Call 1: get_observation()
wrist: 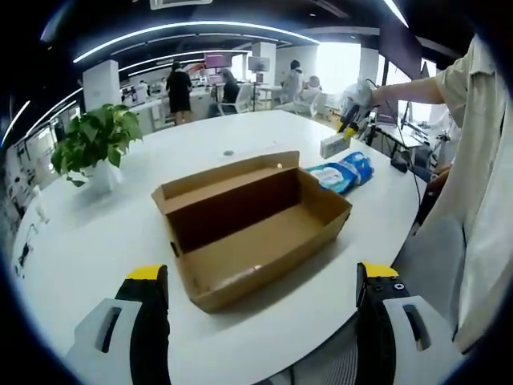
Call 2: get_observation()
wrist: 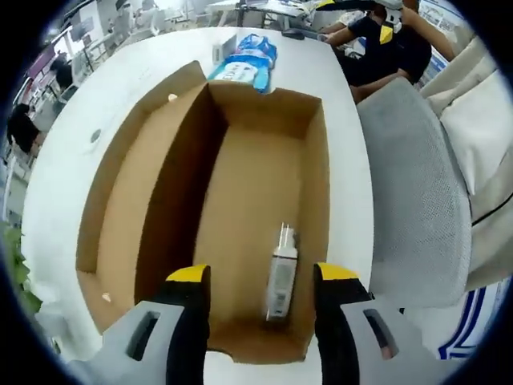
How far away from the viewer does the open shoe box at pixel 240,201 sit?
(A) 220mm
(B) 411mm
A

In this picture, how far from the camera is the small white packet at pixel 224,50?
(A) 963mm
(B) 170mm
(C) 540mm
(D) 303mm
D

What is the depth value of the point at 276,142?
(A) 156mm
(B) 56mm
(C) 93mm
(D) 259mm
D

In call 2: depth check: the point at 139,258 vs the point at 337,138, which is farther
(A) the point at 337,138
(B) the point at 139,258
A

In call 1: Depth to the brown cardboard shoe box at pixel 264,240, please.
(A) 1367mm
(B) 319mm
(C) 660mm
B

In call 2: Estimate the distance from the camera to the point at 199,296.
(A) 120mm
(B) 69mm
B

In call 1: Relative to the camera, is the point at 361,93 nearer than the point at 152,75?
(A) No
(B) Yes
B

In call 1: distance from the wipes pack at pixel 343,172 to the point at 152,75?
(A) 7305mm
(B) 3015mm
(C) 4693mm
A

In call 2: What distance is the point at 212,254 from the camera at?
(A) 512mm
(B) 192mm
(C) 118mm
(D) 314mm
B

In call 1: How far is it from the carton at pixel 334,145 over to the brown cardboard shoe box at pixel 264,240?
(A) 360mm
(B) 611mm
A

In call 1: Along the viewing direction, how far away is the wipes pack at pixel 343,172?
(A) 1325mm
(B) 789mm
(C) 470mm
C

